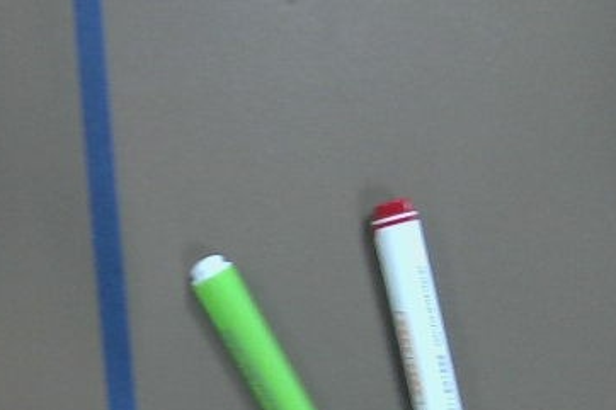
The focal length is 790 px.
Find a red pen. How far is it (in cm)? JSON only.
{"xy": [397, 230], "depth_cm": 27.8}
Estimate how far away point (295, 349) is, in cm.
28.8
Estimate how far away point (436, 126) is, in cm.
29.4
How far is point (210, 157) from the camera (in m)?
0.286
